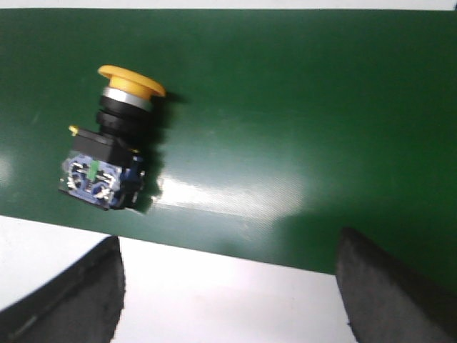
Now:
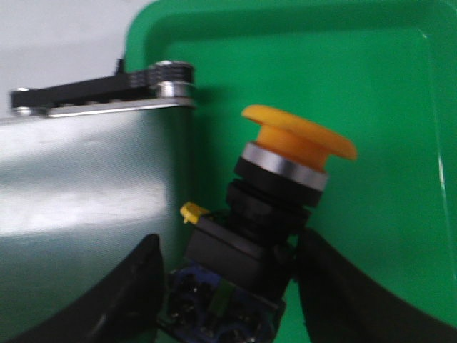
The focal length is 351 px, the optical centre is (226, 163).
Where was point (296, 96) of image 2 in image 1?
out of view
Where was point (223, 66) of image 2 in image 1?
out of view
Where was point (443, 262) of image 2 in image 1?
out of view
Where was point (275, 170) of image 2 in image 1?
moved
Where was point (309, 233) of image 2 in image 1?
on the gripper
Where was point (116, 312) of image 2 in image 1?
on the gripper
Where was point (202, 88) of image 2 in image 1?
out of view
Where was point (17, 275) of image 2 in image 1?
out of view
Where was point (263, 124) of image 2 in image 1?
moved
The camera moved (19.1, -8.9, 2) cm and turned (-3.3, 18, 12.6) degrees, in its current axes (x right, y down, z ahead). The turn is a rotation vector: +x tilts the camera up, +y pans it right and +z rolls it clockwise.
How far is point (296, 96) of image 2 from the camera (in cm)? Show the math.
Match in image 1: out of view, so can't triangulate
Depth ~ 27.8 cm
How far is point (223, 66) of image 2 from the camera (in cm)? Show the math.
Match in image 1: out of view, so can't triangulate
Depth ~ 27.6 cm
